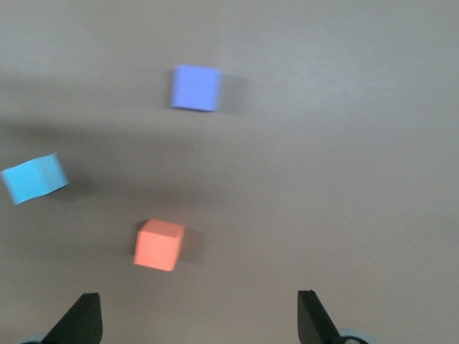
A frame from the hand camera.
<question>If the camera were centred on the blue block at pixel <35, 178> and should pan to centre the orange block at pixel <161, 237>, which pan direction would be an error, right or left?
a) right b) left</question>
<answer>b)</answer>
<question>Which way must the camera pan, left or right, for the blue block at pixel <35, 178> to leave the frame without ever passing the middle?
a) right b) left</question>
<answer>a)</answer>
